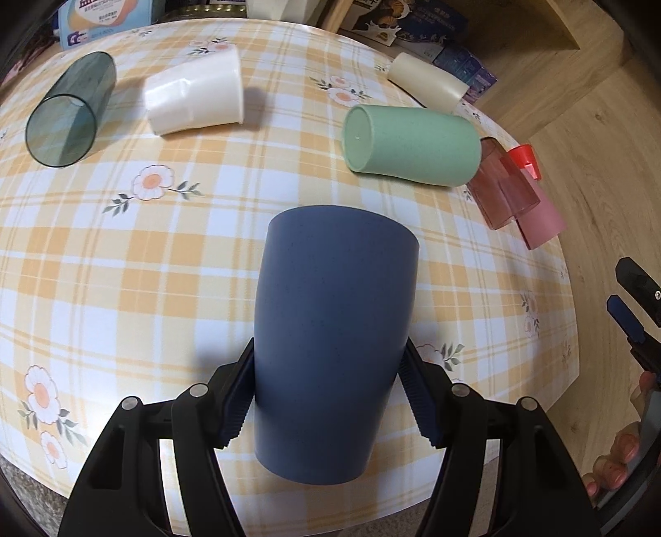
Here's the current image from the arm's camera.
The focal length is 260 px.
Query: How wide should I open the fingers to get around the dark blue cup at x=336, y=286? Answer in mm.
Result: 56
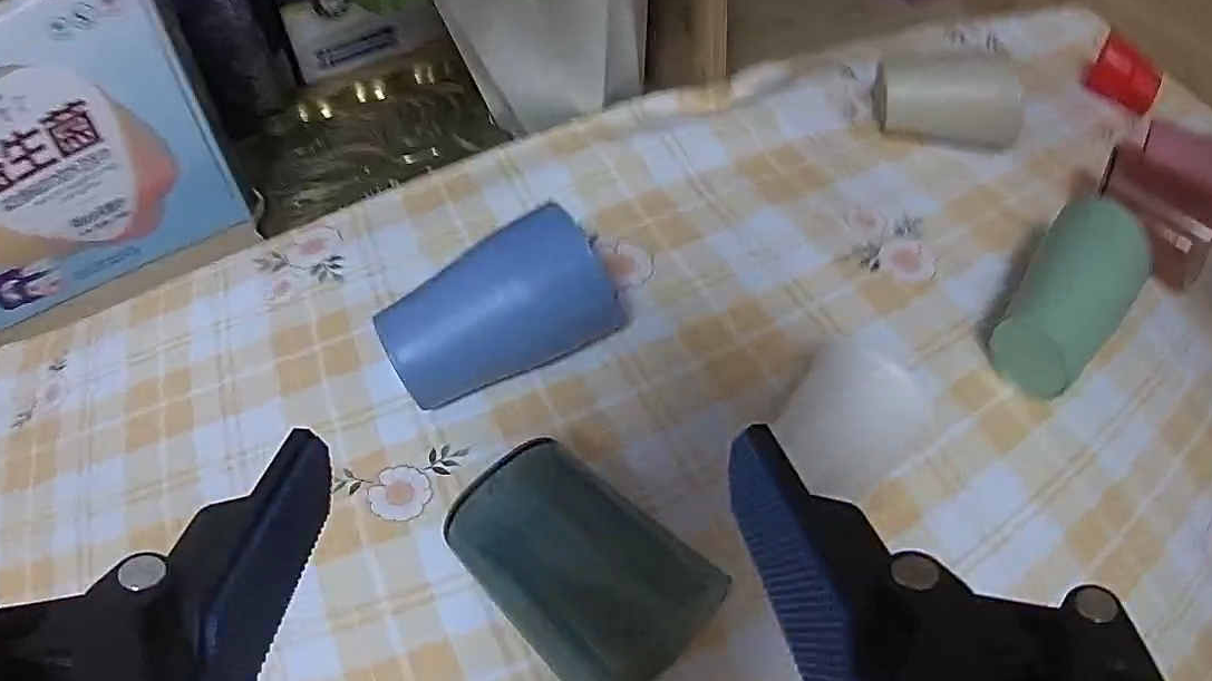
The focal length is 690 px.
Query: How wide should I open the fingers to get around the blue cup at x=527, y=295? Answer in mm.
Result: 62
